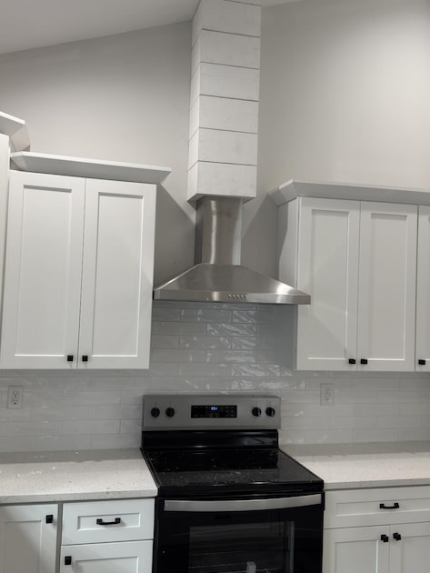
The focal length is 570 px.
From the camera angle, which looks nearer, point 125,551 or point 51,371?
point 125,551

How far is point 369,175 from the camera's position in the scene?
3338mm

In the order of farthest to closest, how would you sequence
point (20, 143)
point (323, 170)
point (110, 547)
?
point (323, 170), point (20, 143), point (110, 547)

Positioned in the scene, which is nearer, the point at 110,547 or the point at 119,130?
the point at 110,547

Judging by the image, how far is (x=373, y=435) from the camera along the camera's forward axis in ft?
10.9

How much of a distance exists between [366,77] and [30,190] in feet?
6.76

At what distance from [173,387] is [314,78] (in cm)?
191

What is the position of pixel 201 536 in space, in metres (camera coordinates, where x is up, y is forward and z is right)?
(-1.05, 2.41, -0.06)

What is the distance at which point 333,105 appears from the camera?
130 inches

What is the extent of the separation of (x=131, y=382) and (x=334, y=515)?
1157mm

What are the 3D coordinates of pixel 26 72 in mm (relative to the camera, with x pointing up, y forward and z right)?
(1068, 2823, -939)

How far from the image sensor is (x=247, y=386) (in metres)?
3.11

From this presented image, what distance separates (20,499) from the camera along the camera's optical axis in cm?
222

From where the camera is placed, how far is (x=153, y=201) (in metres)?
2.69

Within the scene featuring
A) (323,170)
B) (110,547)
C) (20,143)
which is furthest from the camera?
(323,170)

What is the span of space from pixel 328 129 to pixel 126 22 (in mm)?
1251

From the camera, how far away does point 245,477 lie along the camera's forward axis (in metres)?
2.53

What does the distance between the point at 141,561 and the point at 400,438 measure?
5.70 ft

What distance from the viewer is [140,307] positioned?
2670mm

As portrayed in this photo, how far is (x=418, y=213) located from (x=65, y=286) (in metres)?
1.87

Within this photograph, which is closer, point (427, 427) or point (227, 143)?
point (227, 143)

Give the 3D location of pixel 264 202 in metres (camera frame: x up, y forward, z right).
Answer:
(0.47, 3.18, 0.27)

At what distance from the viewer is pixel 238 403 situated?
3.01 m
